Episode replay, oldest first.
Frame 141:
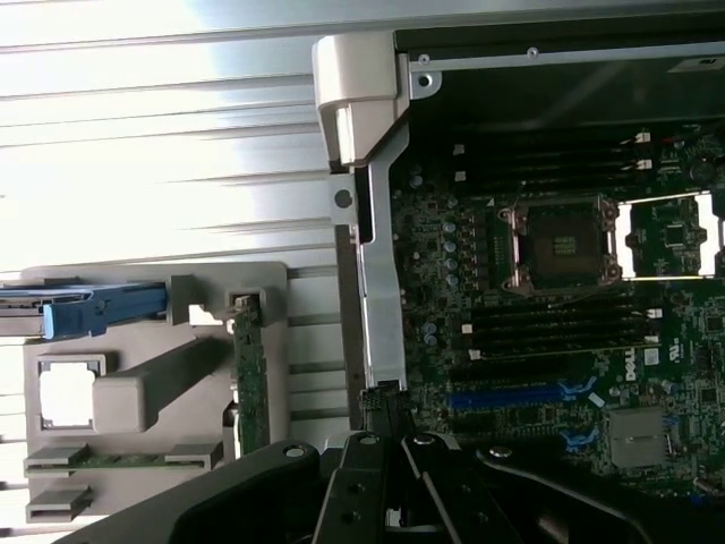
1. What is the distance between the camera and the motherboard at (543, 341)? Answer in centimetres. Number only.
35.3
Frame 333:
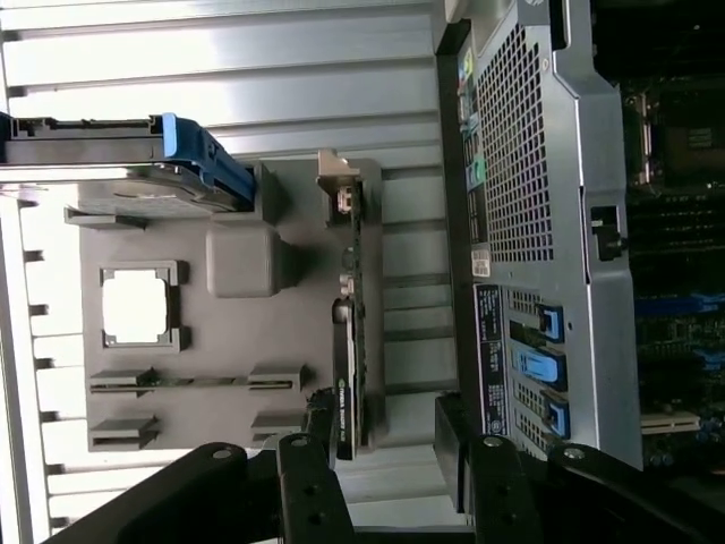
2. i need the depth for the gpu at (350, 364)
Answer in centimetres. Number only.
24.9
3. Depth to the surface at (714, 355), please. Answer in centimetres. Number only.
31.2
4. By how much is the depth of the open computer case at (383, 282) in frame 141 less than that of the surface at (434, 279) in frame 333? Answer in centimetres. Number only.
12.1
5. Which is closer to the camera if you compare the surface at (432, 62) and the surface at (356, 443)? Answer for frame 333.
surface at (356, 443)
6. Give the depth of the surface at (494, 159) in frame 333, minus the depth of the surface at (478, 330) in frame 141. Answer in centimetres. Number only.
-9.6
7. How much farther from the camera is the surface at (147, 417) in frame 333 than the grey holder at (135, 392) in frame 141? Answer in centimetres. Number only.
9.5
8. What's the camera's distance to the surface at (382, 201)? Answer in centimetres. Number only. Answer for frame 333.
32.7
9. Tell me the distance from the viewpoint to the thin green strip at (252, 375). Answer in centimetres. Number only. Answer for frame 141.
31.3
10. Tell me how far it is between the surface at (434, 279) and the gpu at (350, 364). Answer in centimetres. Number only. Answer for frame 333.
11.0
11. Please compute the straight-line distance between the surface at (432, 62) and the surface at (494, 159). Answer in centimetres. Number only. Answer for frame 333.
11.6
